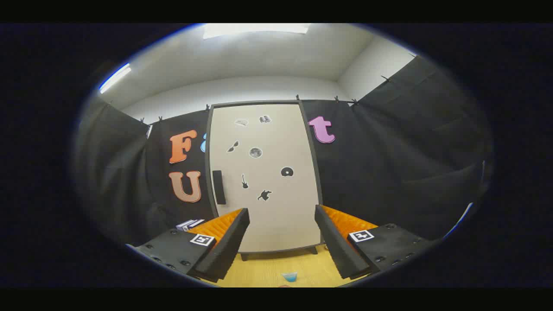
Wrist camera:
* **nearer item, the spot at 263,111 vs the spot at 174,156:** the spot at 263,111
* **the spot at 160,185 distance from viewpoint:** 85.3 centimetres
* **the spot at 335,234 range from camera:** 8.6 centimetres
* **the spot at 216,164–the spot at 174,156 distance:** 94.8 centimetres
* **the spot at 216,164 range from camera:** 34.9 centimetres
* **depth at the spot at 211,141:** 36.0 centimetres
